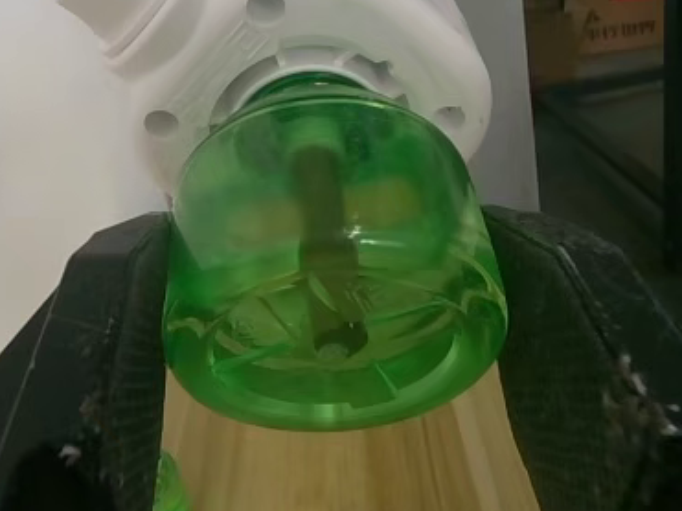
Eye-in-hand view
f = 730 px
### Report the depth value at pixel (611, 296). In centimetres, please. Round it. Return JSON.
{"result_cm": 7}

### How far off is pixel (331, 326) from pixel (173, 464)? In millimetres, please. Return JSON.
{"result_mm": 269}

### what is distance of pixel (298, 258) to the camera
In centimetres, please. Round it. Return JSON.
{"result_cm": 8}

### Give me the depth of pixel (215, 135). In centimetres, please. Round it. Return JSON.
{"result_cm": 10}

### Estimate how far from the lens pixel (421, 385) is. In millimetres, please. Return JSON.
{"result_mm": 96}

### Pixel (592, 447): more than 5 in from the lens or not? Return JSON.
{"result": false}

